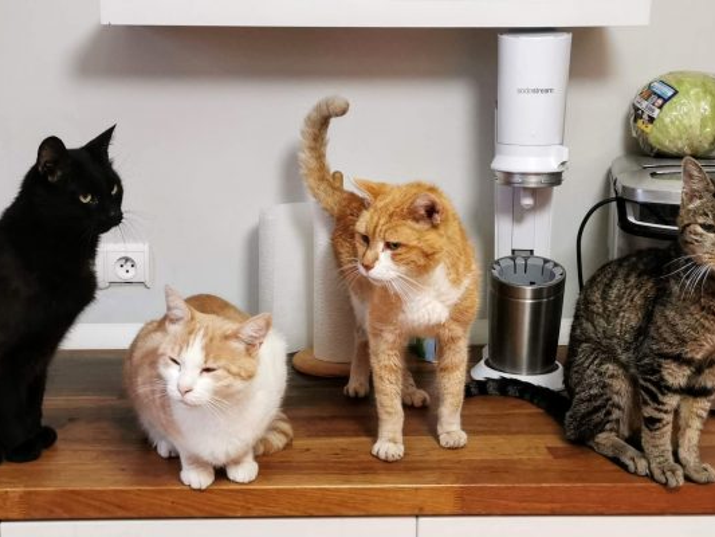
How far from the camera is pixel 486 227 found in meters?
1.88

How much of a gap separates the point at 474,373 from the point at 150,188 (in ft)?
2.26

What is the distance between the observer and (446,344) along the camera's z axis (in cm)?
142

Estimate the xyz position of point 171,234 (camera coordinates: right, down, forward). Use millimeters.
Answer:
(-357, -66, 1824)

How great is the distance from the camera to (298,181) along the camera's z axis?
1.83 metres

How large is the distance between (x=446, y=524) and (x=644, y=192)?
611 mm

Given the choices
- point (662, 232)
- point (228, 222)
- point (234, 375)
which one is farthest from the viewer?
point (228, 222)

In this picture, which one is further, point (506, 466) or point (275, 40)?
point (275, 40)

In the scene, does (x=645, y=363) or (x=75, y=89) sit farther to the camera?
(x=75, y=89)

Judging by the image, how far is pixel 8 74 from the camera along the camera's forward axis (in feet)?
5.64

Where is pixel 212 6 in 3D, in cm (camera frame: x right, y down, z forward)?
(-24, -43, 156)

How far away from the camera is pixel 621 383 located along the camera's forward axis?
1.44 meters

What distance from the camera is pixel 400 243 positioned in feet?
4.31

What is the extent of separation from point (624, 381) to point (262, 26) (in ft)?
2.67

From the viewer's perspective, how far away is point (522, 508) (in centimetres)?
134

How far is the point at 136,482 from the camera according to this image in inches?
51.5

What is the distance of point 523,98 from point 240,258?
61 cm

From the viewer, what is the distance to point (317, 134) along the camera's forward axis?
62.8 inches

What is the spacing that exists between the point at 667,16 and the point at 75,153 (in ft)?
3.60

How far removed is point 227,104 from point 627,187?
0.72 m

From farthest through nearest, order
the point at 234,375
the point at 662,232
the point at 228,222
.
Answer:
the point at 228,222
the point at 662,232
the point at 234,375

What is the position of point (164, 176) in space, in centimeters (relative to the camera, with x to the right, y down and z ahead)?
(-36, -17, 180)

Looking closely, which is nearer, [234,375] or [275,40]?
[234,375]
